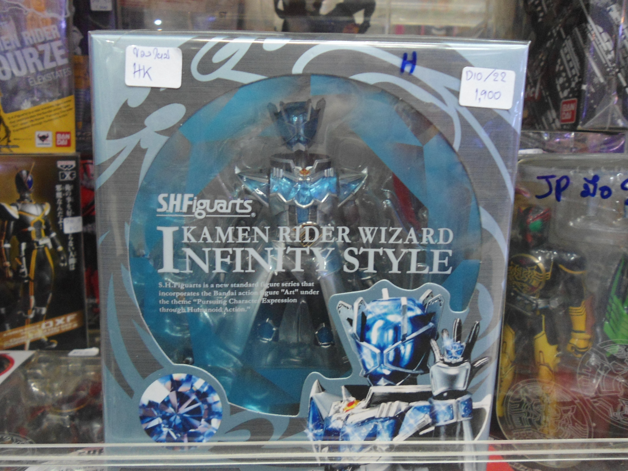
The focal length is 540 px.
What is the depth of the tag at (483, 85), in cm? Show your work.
Opposite edges: (460, 85), (514, 90)
Actual span ≈ 2.1 cm
Span in pixels = sqrt((514 - 460)^2 + (90 - 85)^2) = 54 px
Distance = focal length * actual span / span in pixels = 540 * 2.1 / 54 = 21.0 cm
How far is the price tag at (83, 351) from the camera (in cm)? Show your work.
Opposite edges: (69, 352), (99, 351)
Actual span ≈ 2.5 cm
Span in pixels = sqrt((99 - 69)^2 + (352 - 351)^2) = 30 px
Distance = focal length * actual span / span in pixels = 540 * 2.5 / 30 = 45.0 cm
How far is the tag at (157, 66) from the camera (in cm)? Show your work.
Opposite edges: (125, 66), (182, 66)
Actual span ≈ 2.2 cm
Span in pixels = 182 - 125 = 57 px
Distance = focal length * actual span / span in pixels = 540 * 2.2 / 57 = 20.8 cm
